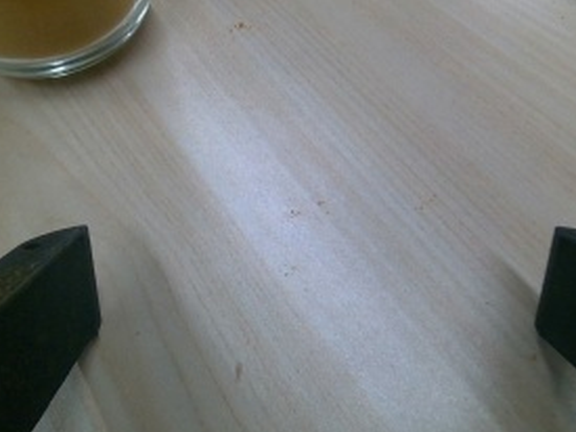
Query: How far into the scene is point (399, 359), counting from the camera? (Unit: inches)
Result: 4 in or so.
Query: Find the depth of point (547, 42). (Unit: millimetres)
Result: It's about 165 mm away.
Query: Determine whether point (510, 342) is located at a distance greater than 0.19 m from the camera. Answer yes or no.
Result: No
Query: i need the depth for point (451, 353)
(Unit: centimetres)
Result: 12 cm.
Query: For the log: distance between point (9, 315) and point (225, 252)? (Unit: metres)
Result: About 0.07 m apart.
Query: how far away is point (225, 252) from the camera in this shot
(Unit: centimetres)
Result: Depth: 13 cm.
